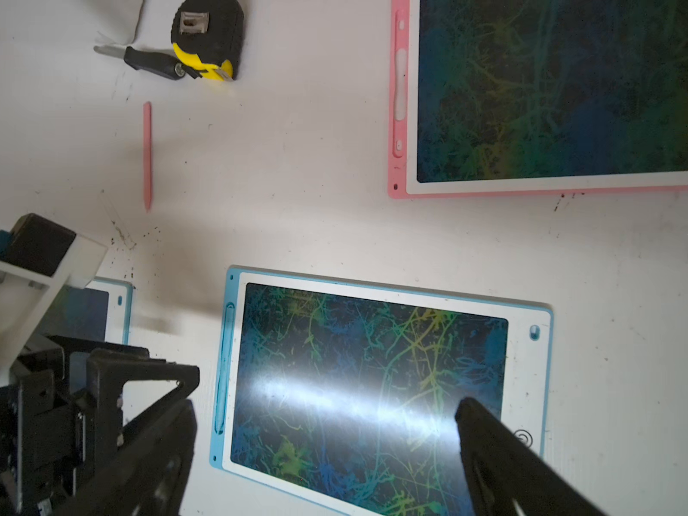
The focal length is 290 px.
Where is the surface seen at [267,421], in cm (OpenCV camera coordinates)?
(-7.4, 14.5, 27.2)

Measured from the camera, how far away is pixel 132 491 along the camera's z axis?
65 millimetres

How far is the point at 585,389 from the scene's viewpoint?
22.7cm

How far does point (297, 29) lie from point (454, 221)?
0.767 feet

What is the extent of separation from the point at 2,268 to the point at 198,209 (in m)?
0.158

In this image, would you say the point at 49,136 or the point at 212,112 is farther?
the point at 49,136

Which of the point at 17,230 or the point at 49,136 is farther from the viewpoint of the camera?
the point at 49,136

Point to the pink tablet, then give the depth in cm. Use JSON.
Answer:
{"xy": [484, 188], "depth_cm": 24.4}

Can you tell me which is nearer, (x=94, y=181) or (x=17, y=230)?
(x=17, y=230)

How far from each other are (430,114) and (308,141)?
11.0 cm

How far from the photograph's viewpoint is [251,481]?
0.274 meters

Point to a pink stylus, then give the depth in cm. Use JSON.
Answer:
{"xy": [147, 157], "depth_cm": 31.3}

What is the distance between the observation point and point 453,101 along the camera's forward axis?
9.86 inches

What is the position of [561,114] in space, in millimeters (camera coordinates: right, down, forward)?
(165, -102, 234)

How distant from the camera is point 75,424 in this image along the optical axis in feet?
0.527

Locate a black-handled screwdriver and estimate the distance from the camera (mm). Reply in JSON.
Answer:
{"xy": [150, 60], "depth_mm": 299}

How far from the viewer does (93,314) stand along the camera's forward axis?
32.1cm

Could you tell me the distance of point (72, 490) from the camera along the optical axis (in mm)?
156

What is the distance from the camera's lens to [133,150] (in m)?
0.320

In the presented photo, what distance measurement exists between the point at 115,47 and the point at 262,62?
0.204m
